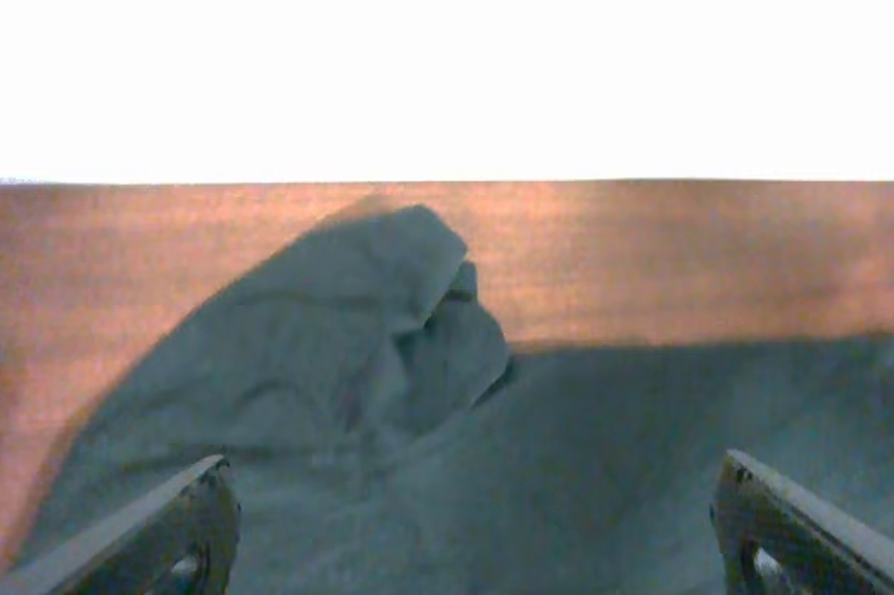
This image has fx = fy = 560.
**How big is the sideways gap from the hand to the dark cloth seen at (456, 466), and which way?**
left: 1.4 centimeters

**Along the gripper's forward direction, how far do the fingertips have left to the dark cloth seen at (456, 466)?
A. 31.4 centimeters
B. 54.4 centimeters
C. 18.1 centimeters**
C

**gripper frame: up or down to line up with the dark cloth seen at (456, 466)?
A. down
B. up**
A

